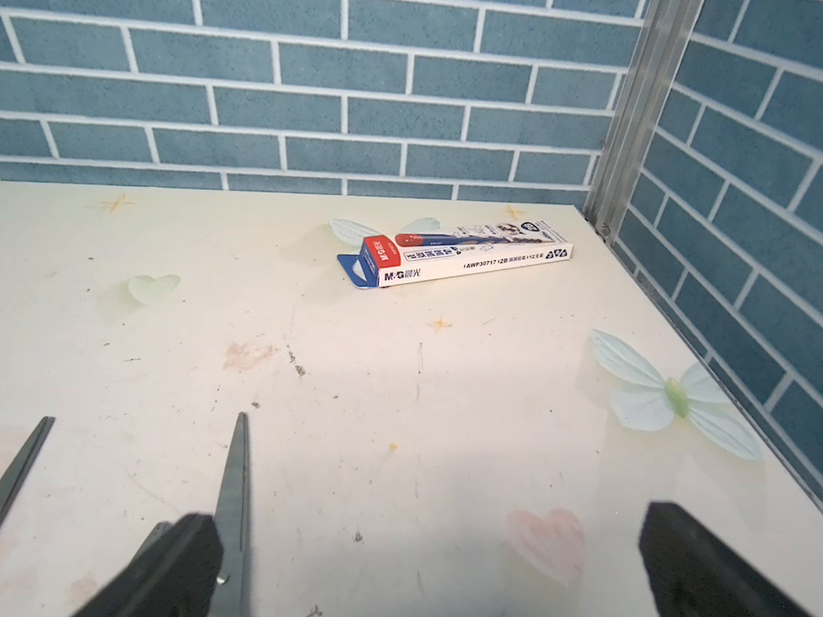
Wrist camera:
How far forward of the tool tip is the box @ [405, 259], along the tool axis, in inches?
10.1 in

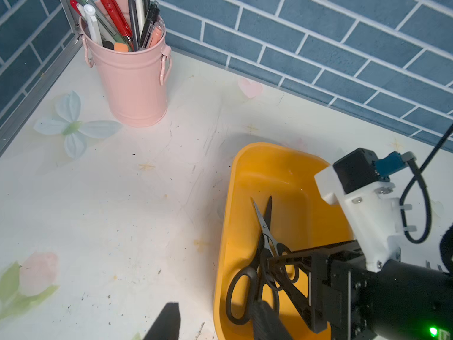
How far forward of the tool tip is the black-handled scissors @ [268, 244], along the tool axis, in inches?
6.0 in

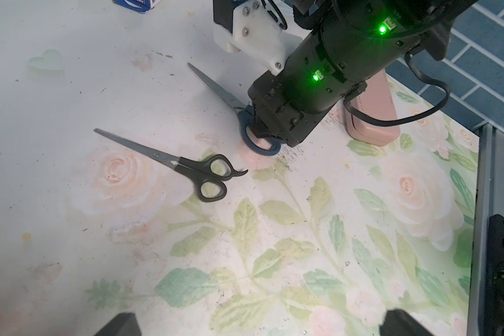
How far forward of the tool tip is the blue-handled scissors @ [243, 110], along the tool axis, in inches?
10.5 in

